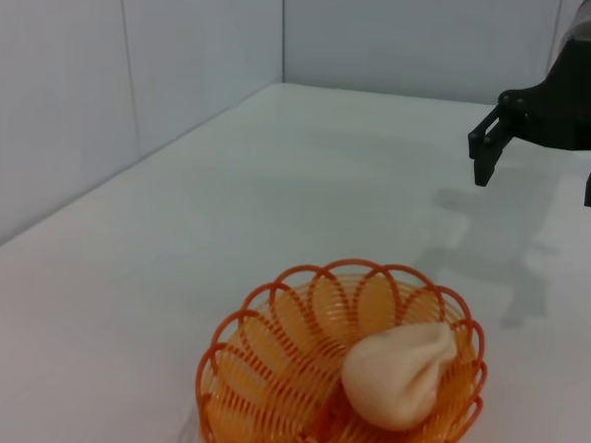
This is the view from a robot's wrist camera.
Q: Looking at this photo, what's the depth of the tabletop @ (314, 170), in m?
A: 0.655
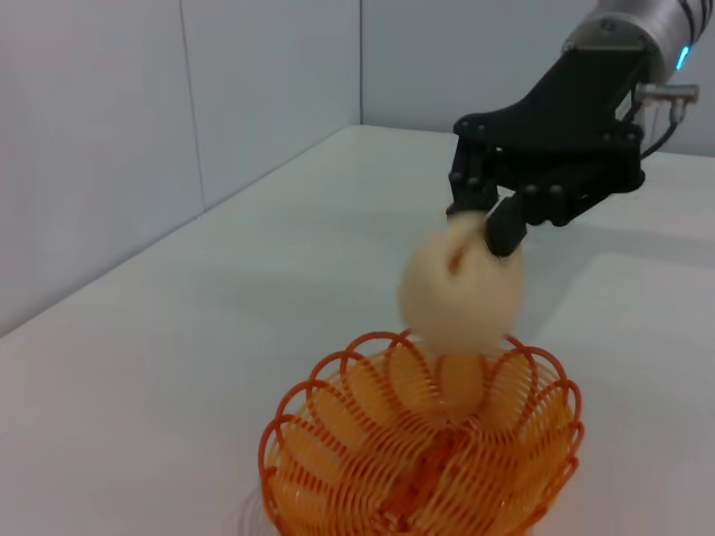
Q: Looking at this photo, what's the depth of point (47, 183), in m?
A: 0.494
